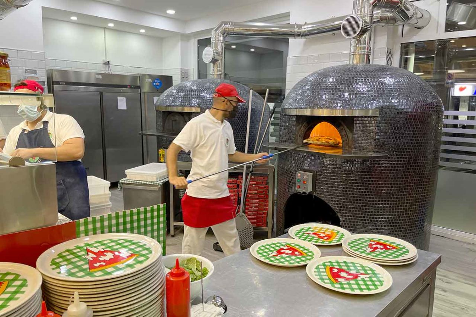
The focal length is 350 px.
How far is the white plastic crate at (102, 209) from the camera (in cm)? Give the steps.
Opposite edges: (90, 211), (111, 207)
Actual size ≈ 21.2 cm
Size in the image = √((111 - 90)² + (211 - 207)²) = 21 px
Depth = focal length · actual size / size in the image = 350 · 21.2 / 21 = 353.3 cm
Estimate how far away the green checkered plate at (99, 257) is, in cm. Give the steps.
Opposite edges: (35, 265), (162, 249)
Actual size ≈ 33.5 cm
Size in the image = √((162 - 35)² + (265 - 249)²) = 128 px
Depth = focal length · actual size / size in the image = 350 · 33.5 / 128 = 91.6 cm
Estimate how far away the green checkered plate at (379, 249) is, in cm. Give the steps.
Opposite edges: (341, 244), (417, 249)
Actual size ≈ 34.8 cm
Size in the image = √((417 - 341)² + (249 - 244)²) = 76 px
Depth = focal length · actual size / size in the image = 350 · 34.8 / 76 = 160.3 cm
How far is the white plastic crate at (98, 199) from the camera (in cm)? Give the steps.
Opposite edges: (89, 200), (110, 197)
Actual size ≈ 20.7 cm
Size in the image = √((110 - 89)² + (200 - 197)²) = 21 px
Depth = focal length · actual size / size in the image = 350 · 20.7 / 21 = 345.0 cm
